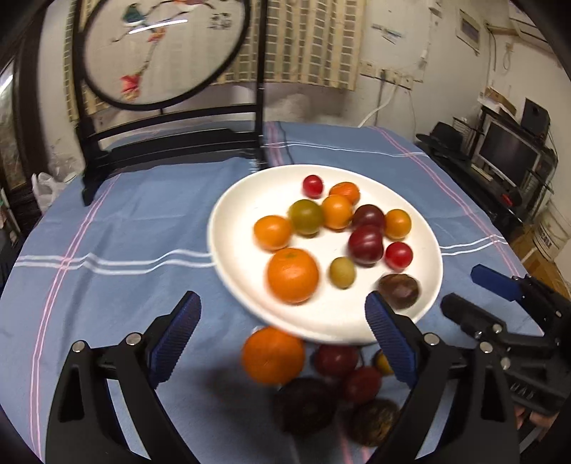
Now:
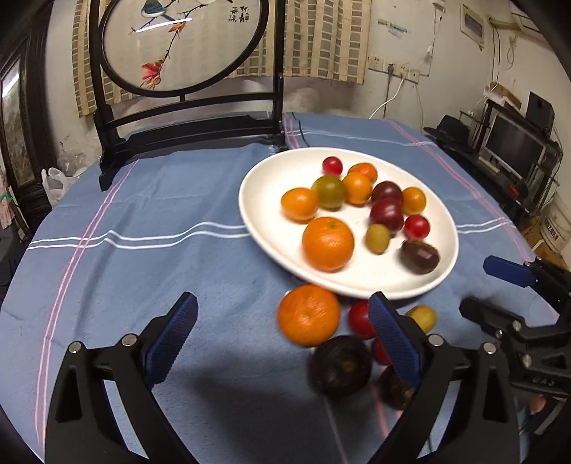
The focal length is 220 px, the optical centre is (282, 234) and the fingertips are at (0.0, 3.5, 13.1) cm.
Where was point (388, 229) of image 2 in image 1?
[363, 261]
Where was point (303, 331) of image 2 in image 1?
[264, 374]
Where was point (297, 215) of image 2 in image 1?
[269, 245]
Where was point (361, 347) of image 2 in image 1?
[324, 391]
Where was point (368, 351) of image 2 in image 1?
[333, 392]
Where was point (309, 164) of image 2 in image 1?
[288, 183]
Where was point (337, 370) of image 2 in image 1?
[298, 412]
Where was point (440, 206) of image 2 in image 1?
[426, 228]
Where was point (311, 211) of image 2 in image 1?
[284, 240]
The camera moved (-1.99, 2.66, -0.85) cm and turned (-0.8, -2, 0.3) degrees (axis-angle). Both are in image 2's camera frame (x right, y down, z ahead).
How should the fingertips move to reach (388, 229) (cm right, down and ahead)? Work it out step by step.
In image 1: (363, 261)
Lens distortion: too large to triangulate
Depth ≈ 20.6 cm
Right of the camera ≈ 10.8 cm
Down from the camera ≈ -0.6 cm
Offset = (right, down, depth) − fingertips = (10.8, -0.6, 20.6) − (0.0, 3.5, 13.1) = (10.8, -4.1, 7.5) cm
Between the fingers? no
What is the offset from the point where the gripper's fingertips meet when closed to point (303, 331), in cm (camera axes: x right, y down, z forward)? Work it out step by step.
In image 1: (264, 374)
Lens distortion: too large to triangulate
Depth ≈ 13.3 cm
Right of the camera ≈ 1.4 cm
Down from the camera ≈ 6.3 cm
Offset = (right, down, depth) − fingertips = (1.4, 6.3, 13.3) − (0.0, 3.5, 13.1) = (1.4, 2.8, 0.2) cm
Between the fingers? no
